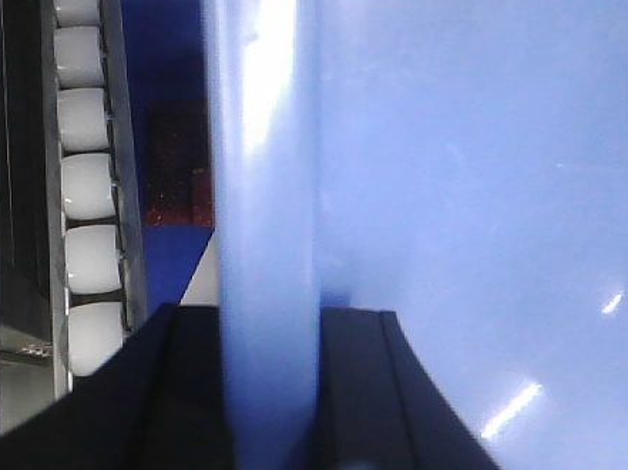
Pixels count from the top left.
Q: Which of these is closer to the viewer: the point at (591, 138) or the point at (192, 430)?
A: point at (192, 430)
Q: I need the actual distance from the point at (617, 2) to the point at (590, 157), not the on-screen one. Give it in mm.
A: 31
Q: Depth estimate for the point at (546, 267), please. Give it in mm.
A: 159
Q: What is the distance between the camera and the point at (617, 2), in mm?
A: 146
